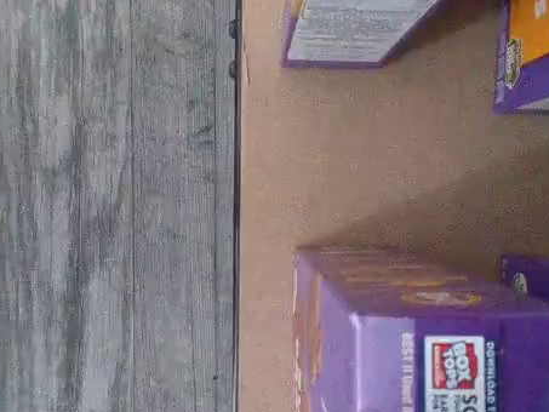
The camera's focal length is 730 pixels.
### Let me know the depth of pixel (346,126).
Roughly 13.9 in from the viewpoint.

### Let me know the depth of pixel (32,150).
Roughly 16.4 in from the viewpoint.

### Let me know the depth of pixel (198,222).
Roughly 16.6 in from the viewpoint.

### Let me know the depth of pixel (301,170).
Roughly 13.9 in from the viewpoint.

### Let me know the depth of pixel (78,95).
Roughly 16.4 in from the viewpoint.

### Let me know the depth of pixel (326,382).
Roughly 8.1 in from the viewpoint.

